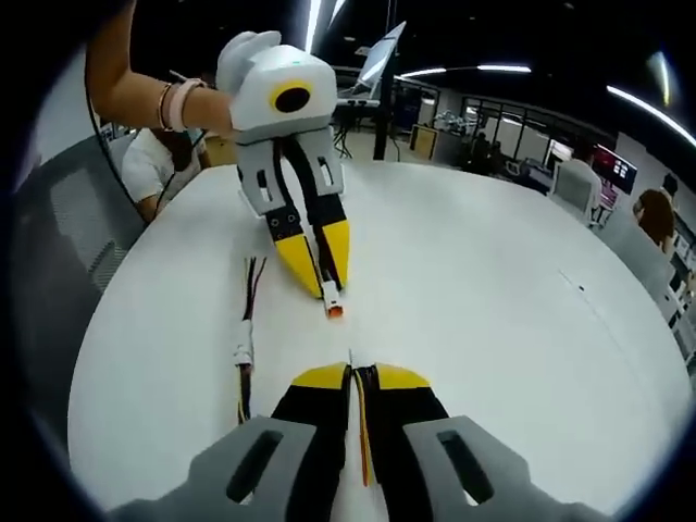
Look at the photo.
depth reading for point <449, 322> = 6.3 inches
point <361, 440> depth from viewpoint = 3.7 inches
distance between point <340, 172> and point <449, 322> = 5.6 inches
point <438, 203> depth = 13.8 inches
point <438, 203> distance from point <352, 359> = 12.0 inches
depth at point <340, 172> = 6.6 inches
